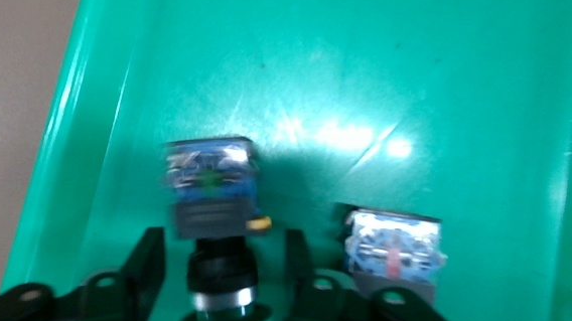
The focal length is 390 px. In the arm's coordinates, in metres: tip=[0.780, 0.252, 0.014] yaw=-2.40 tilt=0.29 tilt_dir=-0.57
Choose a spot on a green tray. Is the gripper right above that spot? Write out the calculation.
Green tray: pixel (365, 19)
Going straight down, the gripper lands at: (226, 250)
Gap right in the picture ≈ 0.068 m
Gap up in the picture ≈ 0.106 m
Picture right, in the arm's axes = (cos(yaw), sin(yaw)) = (cos(-2.40), sin(-2.40)) = (-0.737, -0.675)
Picture up, in the arm's axes = (-sin(yaw), cos(yaw)) = (0.675, -0.737)
Move = gap right * picture right + gap up * picture up = 0.068 * (-0.737, -0.675) + 0.106 * (0.675, -0.737) = (0.021, -0.124) m
Target = tip + move = (0.780, 0.252) + (0.021, -0.124) = (0.801, 0.128) m
Length of the move = sqrt(0.021^2 + (-0.124)^2) = 0.126 m
Lined up (within 0.02 m)? 0.126 >= 0.02, so no
